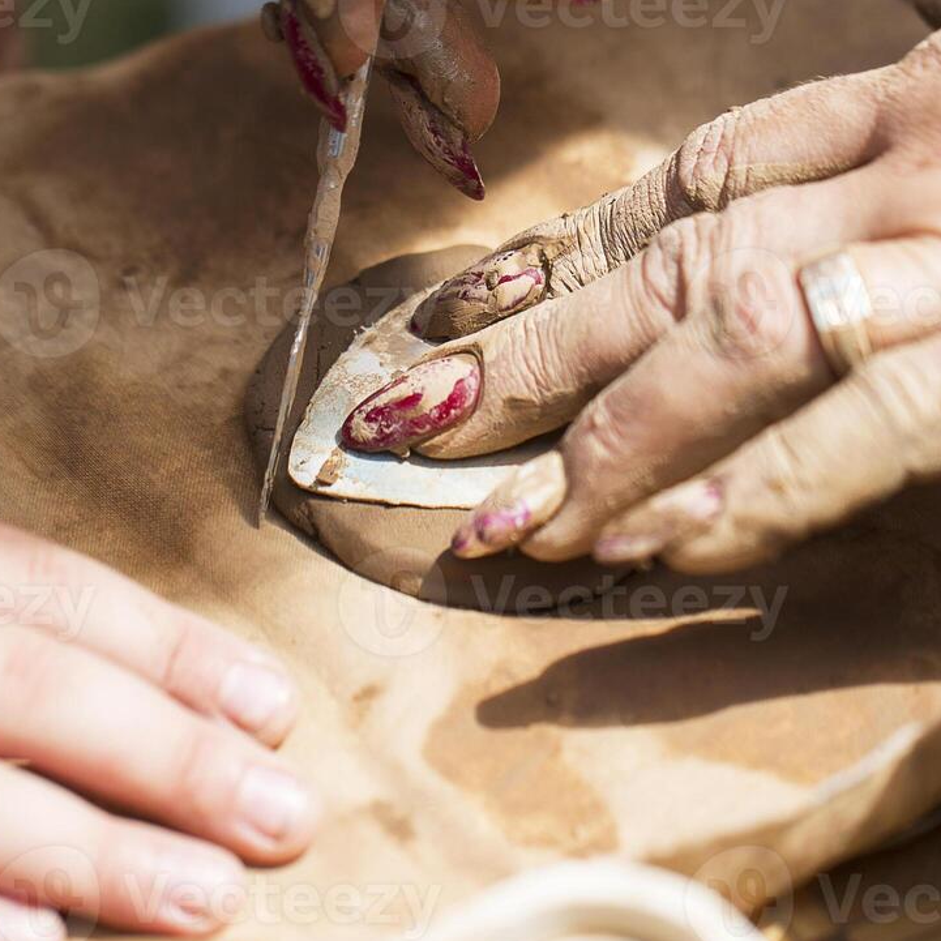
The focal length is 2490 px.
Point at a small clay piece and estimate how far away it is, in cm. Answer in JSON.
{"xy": [402, 529], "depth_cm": 41.7}
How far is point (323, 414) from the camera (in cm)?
43.6
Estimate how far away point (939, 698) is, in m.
0.38
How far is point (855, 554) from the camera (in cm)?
40.8
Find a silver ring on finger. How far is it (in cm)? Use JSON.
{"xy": [841, 312], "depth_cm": 38.4}
